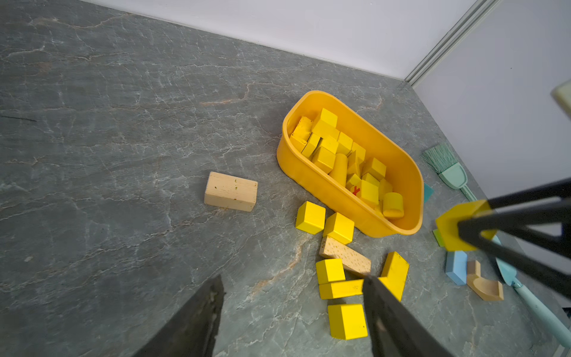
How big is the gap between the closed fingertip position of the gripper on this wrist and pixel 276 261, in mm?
167

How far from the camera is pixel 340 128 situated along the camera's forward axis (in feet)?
1.246

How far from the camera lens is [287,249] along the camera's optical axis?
0.874 feet

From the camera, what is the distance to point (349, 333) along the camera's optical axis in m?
0.217

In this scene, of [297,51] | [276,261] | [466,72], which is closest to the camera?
[276,261]

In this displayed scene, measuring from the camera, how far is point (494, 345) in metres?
0.320

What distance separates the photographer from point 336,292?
0.766 feet

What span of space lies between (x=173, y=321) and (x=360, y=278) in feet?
0.898

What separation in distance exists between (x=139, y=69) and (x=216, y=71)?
0.118m

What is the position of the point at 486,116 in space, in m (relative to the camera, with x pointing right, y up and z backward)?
(0.558, 0.155, -0.561)

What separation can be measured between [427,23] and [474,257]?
60.3 centimetres

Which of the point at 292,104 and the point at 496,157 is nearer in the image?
the point at 292,104

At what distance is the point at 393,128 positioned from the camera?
1.716ft

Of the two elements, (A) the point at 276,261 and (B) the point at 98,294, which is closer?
(B) the point at 98,294

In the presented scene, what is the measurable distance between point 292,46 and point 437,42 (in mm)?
505

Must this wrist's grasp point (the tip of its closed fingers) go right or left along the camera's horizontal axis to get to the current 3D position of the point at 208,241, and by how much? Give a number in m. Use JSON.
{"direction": "left", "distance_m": 0.093}

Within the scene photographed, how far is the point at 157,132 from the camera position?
0.895 ft

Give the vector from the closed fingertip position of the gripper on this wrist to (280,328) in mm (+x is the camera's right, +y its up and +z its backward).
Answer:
(-8, -108, -126)

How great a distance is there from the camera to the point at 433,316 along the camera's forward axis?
0.302 metres

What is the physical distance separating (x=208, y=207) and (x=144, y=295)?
0.328 feet

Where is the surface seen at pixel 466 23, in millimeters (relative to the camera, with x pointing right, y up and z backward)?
(536, 430, -602)

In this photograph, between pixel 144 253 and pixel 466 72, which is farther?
pixel 466 72

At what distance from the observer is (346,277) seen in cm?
27.8

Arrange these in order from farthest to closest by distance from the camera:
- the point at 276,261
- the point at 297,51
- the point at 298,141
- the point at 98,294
the point at 297,51 > the point at 298,141 > the point at 276,261 > the point at 98,294

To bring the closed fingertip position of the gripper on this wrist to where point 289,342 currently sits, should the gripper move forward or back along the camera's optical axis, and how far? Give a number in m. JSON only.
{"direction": "forward", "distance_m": 0.123}

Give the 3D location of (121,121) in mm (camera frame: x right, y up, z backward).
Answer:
(-218, 66, -261)

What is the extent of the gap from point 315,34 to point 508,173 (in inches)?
23.67
